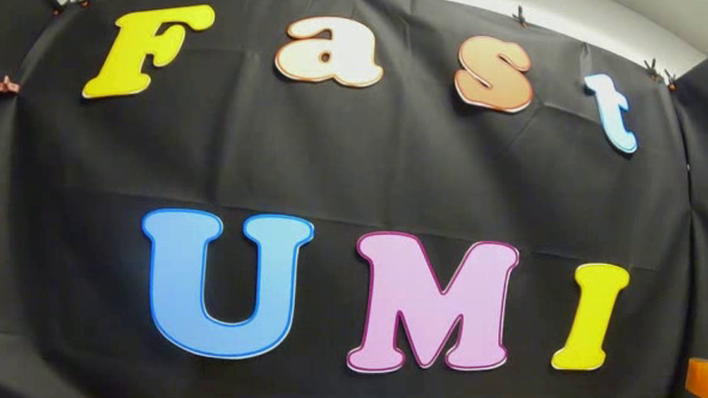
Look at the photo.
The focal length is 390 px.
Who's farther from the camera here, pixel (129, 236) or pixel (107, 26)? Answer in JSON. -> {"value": "pixel (107, 26)"}
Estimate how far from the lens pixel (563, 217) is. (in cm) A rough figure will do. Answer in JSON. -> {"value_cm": 77}
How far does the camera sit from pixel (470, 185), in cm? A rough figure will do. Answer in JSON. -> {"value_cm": 77}
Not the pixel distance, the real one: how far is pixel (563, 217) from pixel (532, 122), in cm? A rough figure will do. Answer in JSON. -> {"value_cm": 26}
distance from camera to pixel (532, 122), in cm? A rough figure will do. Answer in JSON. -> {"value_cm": 82}
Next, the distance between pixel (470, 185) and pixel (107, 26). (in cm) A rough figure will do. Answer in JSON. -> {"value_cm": 105}
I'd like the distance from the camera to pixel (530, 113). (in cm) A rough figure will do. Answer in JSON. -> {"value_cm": 82}
